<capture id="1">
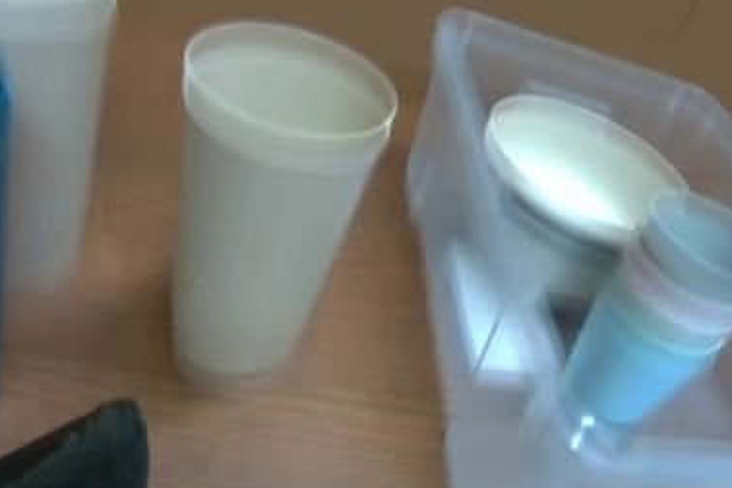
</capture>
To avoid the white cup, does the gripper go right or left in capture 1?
Right.
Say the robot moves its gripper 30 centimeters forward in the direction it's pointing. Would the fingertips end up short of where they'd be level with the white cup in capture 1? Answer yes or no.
No.
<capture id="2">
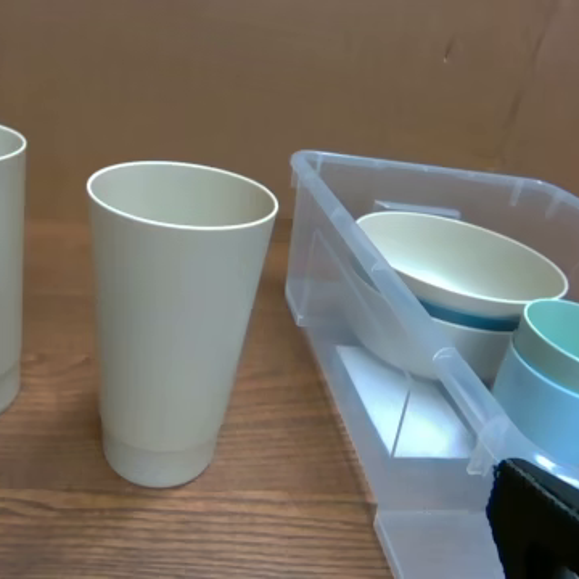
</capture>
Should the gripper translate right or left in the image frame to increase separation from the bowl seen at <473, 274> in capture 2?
Left.
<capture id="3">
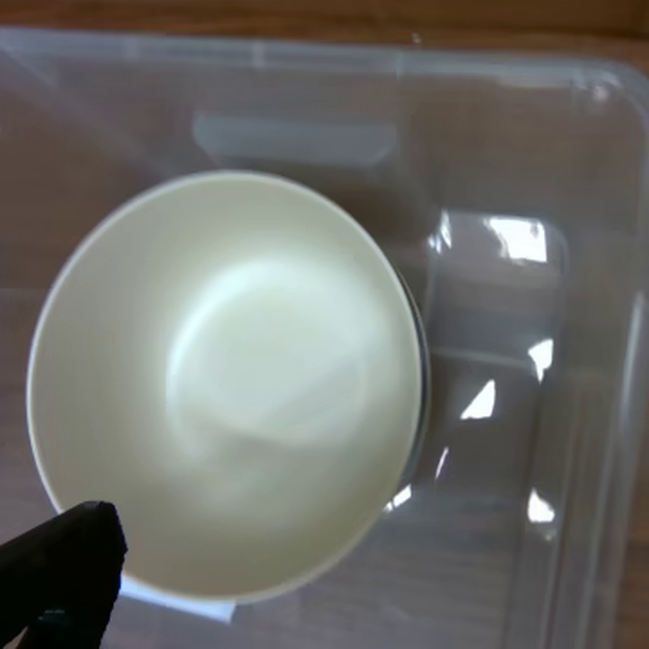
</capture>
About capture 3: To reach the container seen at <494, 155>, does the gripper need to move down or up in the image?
Up.
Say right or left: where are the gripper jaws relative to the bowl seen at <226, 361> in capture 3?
Right.
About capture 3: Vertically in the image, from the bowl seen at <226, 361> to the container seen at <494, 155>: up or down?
Up.
